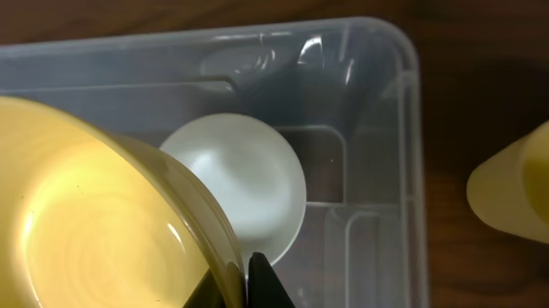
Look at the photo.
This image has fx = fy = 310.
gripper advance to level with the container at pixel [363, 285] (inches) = 4.5
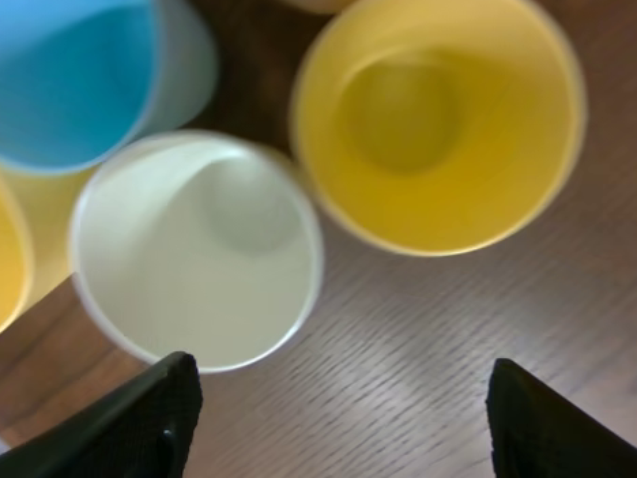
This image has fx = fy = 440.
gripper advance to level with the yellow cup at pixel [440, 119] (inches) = 5.1
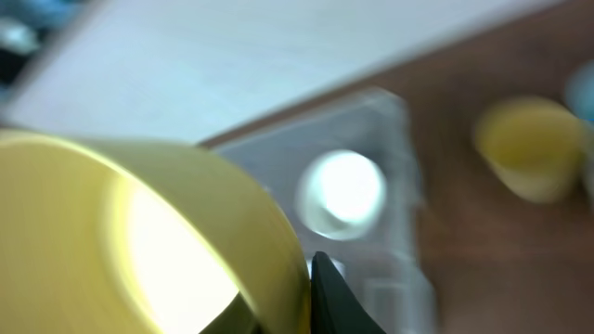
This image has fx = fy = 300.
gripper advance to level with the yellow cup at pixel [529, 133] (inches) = 8.0
